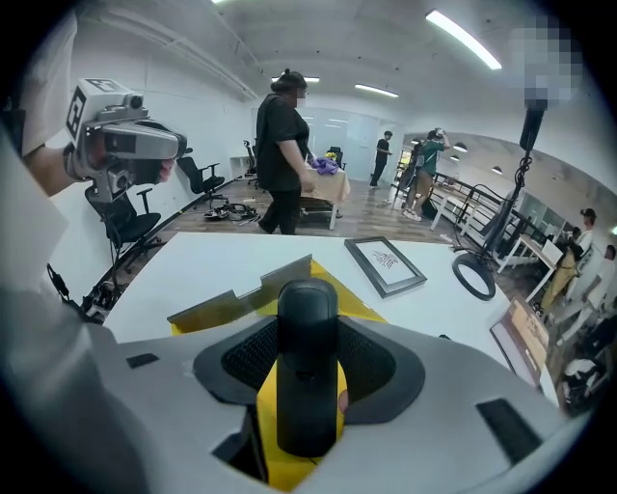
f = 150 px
Operator: What's the depth to the yellow container at (224, 308) in m? Leave out the unit.
Robot: 0.15
Operator: Identify whichever of the remote control at (307, 368) and the surface at (309, 114) lies farther from the camera.
Robot: surface at (309, 114)
Operator: From the viewpoint of this shot, is the surface at (376, 227) under 0.88 meters away? True or false?
Robot: false
Operator: i need the depth for the surface at (213, 140)
Give it in m. Leave out the unit.
Robot: 2.76
Operator: How much farther away does the surface at (218, 132) sit than the surface at (375, 277) in m? Leave out the unit.
Robot: 2.61
Operator: How much distance lies between the surface at (376, 227) and the surface at (218, 132), point to point in m? Leave out the unit.
Robot: 4.34
Operator: Report the depth value at the surface at (362, 147). Give it in m. Leave out the unit.
Robot: 4.37
Operator: Say the depth of the surface at (207, 126). Give it in m. Leave out the unit.
Robot: 2.43
